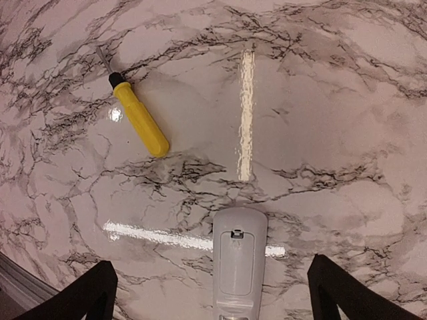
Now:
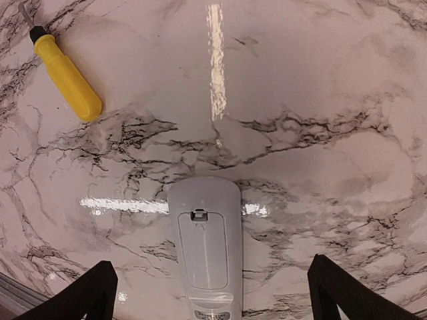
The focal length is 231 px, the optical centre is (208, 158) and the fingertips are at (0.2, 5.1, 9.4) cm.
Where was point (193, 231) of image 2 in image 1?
[231, 246]
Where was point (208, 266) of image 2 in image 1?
[238, 275]
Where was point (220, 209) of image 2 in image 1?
[252, 231]
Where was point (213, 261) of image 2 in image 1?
[241, 272]
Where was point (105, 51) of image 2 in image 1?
[174, 104]
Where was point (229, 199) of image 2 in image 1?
[260, 224]
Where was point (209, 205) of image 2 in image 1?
[244, 227]
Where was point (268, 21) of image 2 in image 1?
[296, 97]
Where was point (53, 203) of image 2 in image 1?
[109, 217]
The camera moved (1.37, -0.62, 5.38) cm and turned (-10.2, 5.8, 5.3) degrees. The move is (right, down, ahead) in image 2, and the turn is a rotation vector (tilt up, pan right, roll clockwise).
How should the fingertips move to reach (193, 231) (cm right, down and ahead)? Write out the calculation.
In image 1: (231, 246)
Lens distortion: too large to triangulate
Depth ~ 13.2 cm
Right of the camera = (x - centre x) * depth / focal length = (193 - 208) * 13.2 / 231 = -0.9 cm
Down from the camera = (y - centre y) * depth / focal length = (231 - 158) * 13.2 / 231 = 4.2 cm
Offset = (right, down, depth) - fingertips = (-0.9, 4.2, 13.2) - (0.2, 5.1, 9.4) = (-1.1, -0.9, 3.8) cm
Would the fingertips close on that exact spot? no
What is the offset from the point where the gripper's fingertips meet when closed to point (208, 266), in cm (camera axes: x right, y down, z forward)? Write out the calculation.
In image 1: (238, 275)
Lens distortion: too large to triangulate
Depth ~ 13.6 cm
Right of the camera ~ 0.0 cm
Down from the camera ~ 6.9 cm
Offset = (right, down, depth) - fingertips = (0.0, 6.9, 13.6) - (0.2, 5.1, 9.4) = (-0.2, 1.8, 4.2) cm
Would the fingertips close on that exact spot? no
